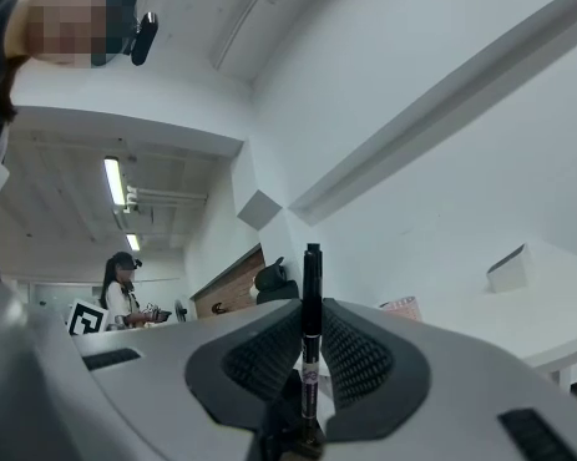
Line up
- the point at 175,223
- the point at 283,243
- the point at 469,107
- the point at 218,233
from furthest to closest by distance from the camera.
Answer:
the point at 175,223
the point at 218,233
the point at 283,243
the point at 469,107

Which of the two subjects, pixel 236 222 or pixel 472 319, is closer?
pixel 472 319

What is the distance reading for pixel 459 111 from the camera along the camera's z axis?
511mm

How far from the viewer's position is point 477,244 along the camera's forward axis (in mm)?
529

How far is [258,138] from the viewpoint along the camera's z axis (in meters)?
1.43

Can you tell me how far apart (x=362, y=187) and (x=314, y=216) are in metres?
0.42

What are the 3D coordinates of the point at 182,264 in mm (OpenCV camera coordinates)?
(-3546, 1183, 6008)

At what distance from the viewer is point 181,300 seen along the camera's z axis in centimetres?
558.7

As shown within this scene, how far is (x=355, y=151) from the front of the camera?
0.83m

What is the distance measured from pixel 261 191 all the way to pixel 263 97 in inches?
43.61

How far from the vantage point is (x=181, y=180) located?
316.5 centimetres

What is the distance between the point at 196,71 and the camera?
4.722 ft

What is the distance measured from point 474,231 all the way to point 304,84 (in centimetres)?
136.6

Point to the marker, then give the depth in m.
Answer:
(312,293), 0.109 m

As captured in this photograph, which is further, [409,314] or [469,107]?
[469,107]

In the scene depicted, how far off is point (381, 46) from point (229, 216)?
7.364 ft

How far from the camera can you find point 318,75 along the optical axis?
987mm

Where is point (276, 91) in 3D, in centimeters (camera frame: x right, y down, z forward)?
(-14.5, -122.0, 140.6)
